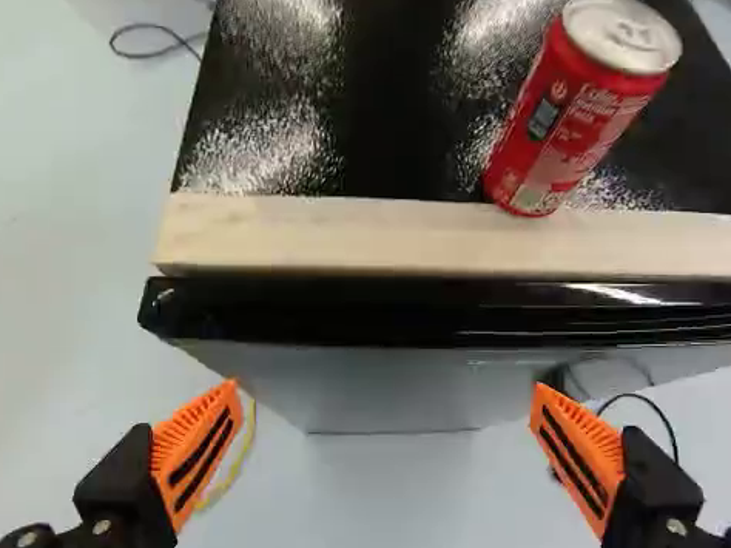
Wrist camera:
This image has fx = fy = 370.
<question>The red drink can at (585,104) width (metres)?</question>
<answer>That'd be about 0.055 m.</answer>
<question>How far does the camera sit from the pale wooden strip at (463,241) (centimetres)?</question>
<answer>Approximately 23.4 cm.</answer>
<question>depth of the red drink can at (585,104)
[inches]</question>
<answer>Roughly 6.5 in from the viewpoint.</answer>
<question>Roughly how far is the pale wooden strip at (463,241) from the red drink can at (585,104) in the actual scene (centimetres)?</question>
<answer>~9.4 cm</answer>
